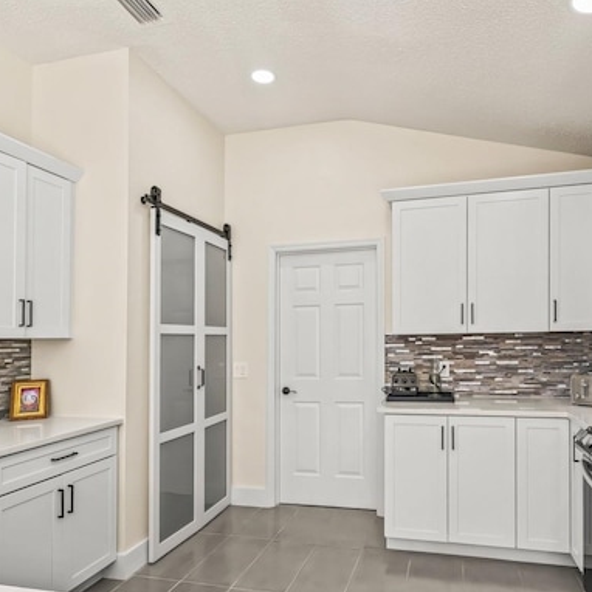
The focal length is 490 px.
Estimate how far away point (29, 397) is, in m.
2.86
